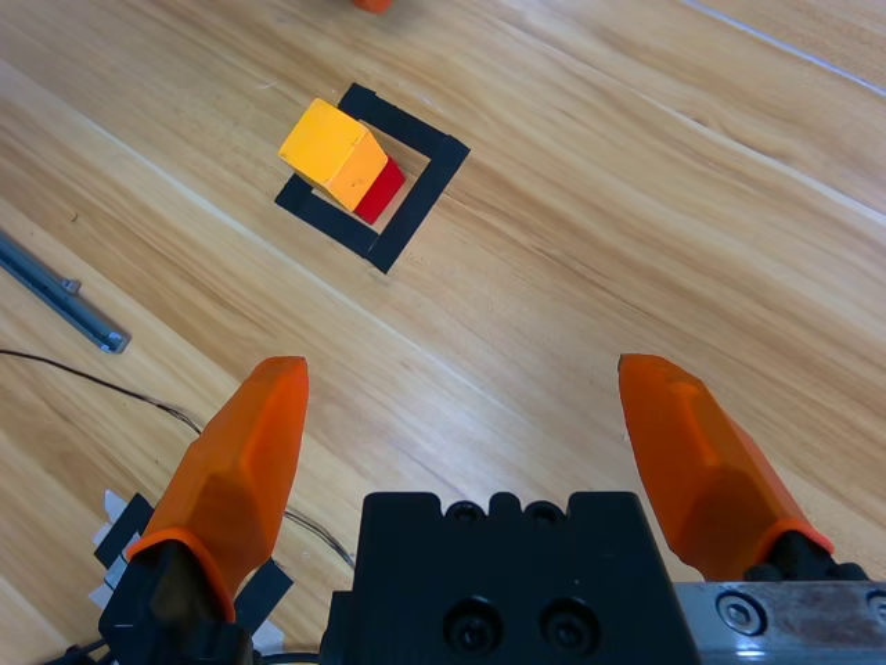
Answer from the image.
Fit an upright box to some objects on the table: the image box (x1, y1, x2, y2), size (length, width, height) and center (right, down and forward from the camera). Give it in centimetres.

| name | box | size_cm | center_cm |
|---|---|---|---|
| red block | [354, 157, 406, 224] | [4.0, 0.8, 3.0] | [-4.0, -9.0, 36.0] |

